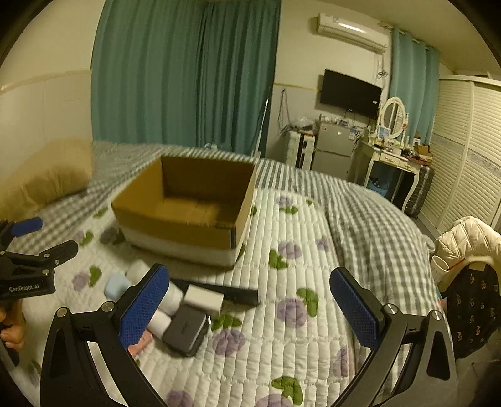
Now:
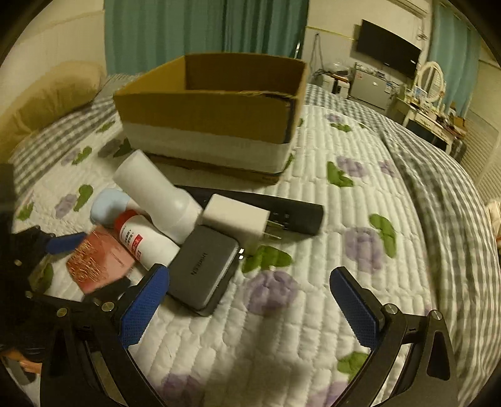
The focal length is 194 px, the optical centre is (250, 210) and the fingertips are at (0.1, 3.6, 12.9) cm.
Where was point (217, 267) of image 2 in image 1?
[194, 329]
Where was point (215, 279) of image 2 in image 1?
[194, 336]
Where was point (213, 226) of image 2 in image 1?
[190, 305]
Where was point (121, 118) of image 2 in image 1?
[114, 213]
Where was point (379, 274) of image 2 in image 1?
[301, 328]
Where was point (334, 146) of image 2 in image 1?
[279, 232]
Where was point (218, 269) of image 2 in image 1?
[195, 330]
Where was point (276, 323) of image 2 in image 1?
[232, 360]
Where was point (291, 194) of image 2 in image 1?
[242, 277]
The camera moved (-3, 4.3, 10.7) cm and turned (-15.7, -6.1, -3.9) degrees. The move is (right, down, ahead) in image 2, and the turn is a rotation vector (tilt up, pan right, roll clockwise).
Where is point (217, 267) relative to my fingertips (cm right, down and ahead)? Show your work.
Match in image 1: (194, 329)
Lens distortion: too large to triangulate
Depth by eye ~ 13.5 cm
Right of the camera ~ -2.4 cm
Down from the camera ~ 4.1 cm
Offset = (right, down, depth) - fingertips = (-2.4, 4.1, 13.5) - (0.1, 3.6, 12.9) = (-2.5, 0.5, 0.6) cm
Would the fingertips close on that exact spot? maybe
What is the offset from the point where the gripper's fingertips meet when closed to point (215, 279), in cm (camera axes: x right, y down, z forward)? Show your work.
Match in image 1: (194, 336)
Lens distortion: too large to triangulate
Depth by eye ~ 12.9 cm
Right of the camera ~ -2.4 cm
Down from the camera ~ 4.8 cm
Offset = (right, down, depth) - fingertips = (-2.4, 4.8, 12.9) - (0.1, 3.6, 12.9) = (-2.5, 1.2, 0.0) cm
Would the fingertips close on that exact spot? maybe
